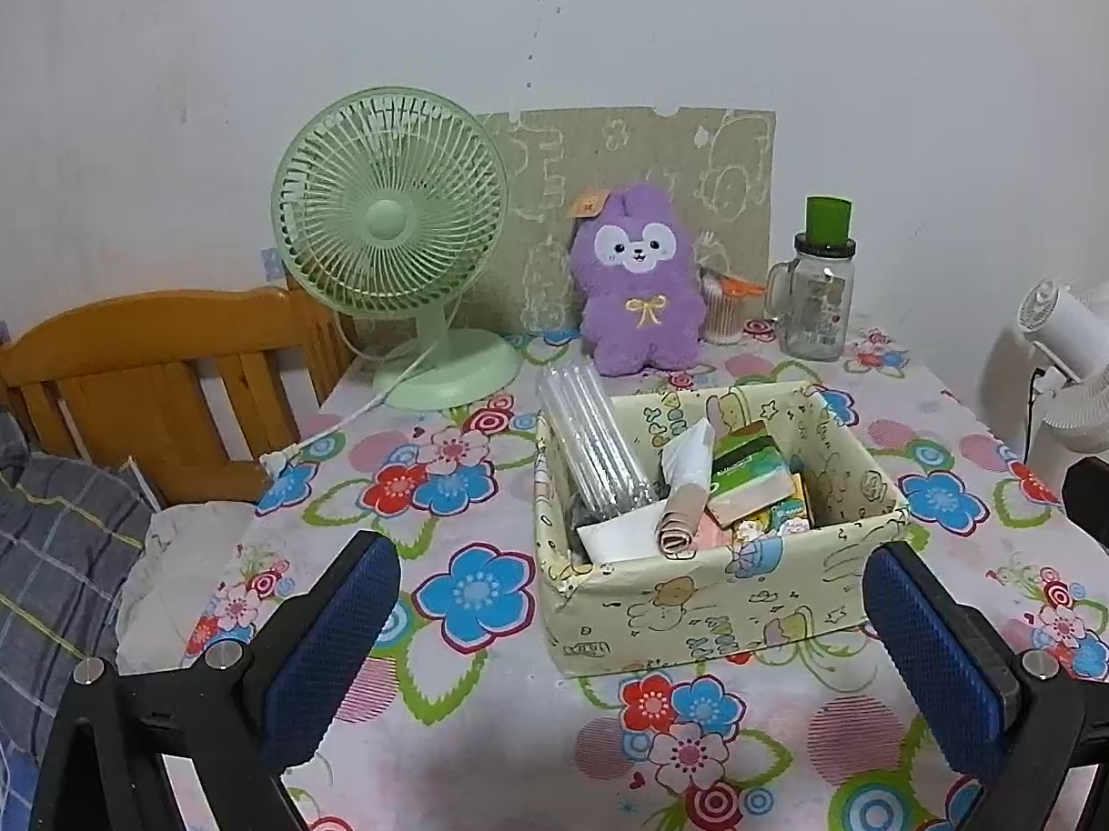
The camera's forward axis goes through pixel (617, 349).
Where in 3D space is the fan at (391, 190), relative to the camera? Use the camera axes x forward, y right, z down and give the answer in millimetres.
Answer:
(414, -194, -153)
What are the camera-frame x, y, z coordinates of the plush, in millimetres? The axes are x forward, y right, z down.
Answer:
(595, 6, -116)
